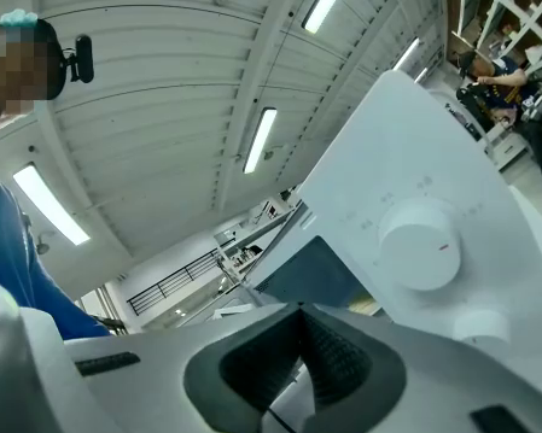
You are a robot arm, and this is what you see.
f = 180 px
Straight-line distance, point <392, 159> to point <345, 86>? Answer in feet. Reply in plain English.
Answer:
About 11.8 feet apart.
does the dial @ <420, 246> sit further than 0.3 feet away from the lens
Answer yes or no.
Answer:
no
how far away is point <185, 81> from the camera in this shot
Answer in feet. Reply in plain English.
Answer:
Looks like 4.7 feet.
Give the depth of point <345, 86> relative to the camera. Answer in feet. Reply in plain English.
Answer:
8.5 feet from the camera.
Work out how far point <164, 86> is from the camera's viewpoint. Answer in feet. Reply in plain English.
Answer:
Point <164, 86> sits about 4.4 feet away.
